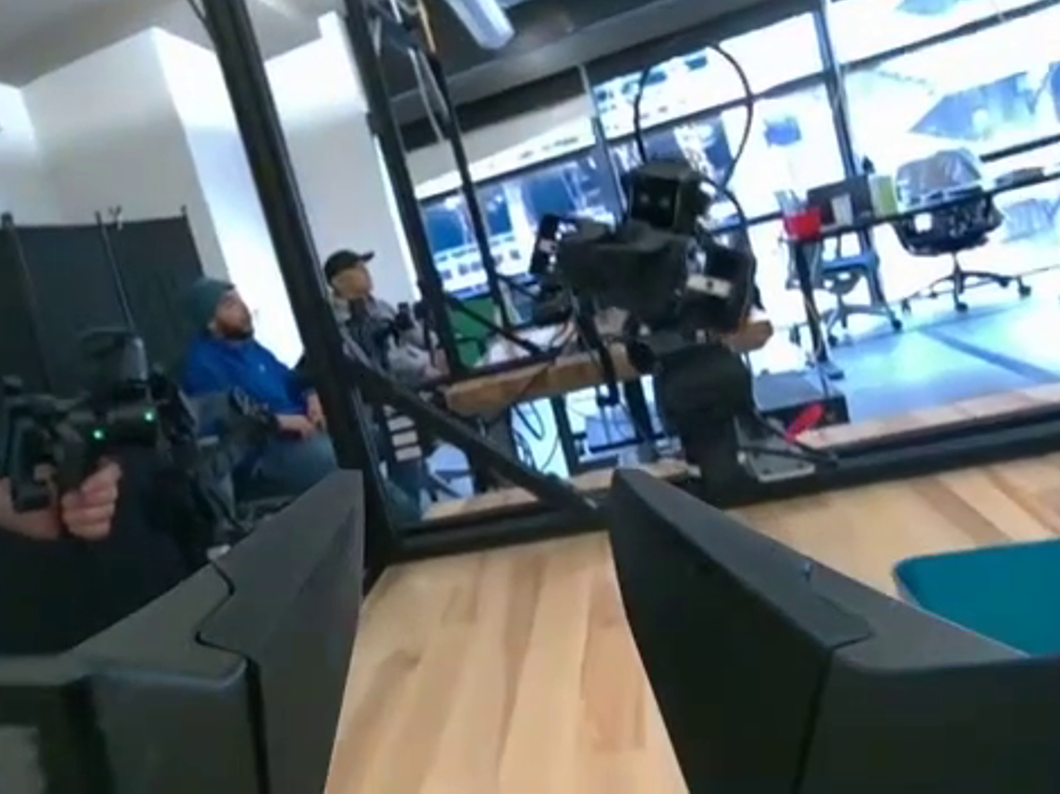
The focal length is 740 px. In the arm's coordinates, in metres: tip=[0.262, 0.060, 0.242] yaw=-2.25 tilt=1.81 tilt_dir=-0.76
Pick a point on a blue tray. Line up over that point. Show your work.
Blue tray: pixel (1045, 594)
Spot straight below the gripper: below the image
Gap right in the image ~ 0.266 m
Gap up in the image ~ 0.272 m
Image right, in the arm's axes = (cos(yaw), sin(yaw)) = (cos(-2.25), sin(-2.25)) = (-0.628, -0.778)
Image up, in the arm's axes = (-sin(yaw), cos(yaw)) = (0.778, -0.628)
Move = gap right * image right + gap up * image up = 0.266 * (-0.628, -0.778) + 0.272 * (0.778, -0.628) = (0.045, -0.378) m
Goal = tip + move = (0.262, 0.060) + (0.045, -0.378) = (0.307, -0.318) m
Distance to move = sqrt(0.045**2 + (-0.378)**2) = 0.381 m
Lined up before the move (within 0.02 m)? 0.381 >= 0.02, so no
